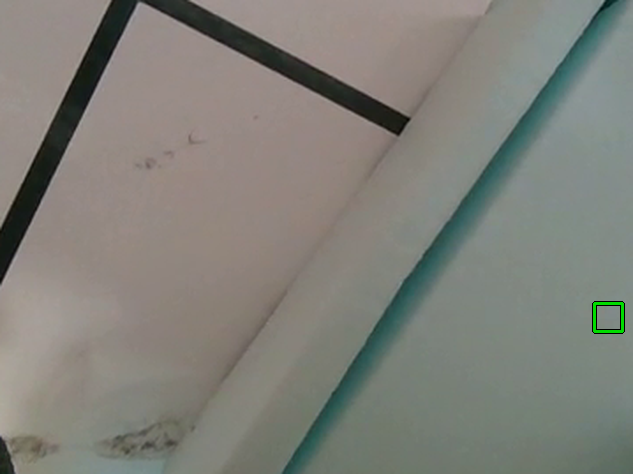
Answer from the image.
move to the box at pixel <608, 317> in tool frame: Right 0.034m; up 0.019m; forward 0.009m.
